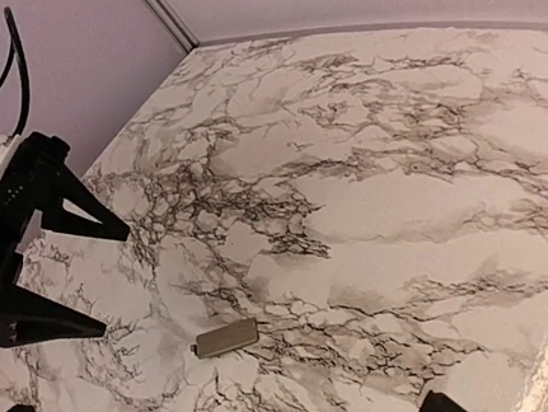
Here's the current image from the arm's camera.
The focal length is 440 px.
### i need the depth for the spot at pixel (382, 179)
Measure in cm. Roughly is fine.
about 38 cm

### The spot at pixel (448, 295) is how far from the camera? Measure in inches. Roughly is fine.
about 11 in

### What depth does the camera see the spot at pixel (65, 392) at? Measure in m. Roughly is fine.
about 0.41 m

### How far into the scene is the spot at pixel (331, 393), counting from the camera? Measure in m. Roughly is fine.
about 0.29 m

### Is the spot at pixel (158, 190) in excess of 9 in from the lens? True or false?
true

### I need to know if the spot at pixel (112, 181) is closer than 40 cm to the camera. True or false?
false

